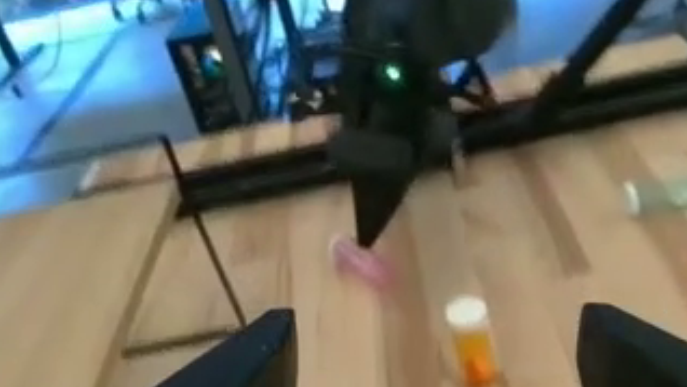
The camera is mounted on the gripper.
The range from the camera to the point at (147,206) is four hundred seventy-two millimetres.
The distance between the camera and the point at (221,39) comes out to two thousand eighty-two millimetres.
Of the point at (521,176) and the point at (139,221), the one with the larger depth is the point at (521,176).
